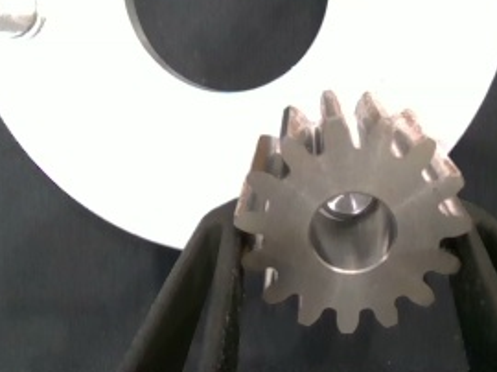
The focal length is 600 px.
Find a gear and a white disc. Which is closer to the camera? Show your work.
Gear: at (376, 236), depth ≈ 11.0 cm
White disc: at (138, 137), depth ≈ 16.0 cm
Compare the depths: 11.0 < 16.0
Answer: gear
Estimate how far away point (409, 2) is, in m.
0.143
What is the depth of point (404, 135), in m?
0.101
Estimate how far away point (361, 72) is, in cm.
14.8
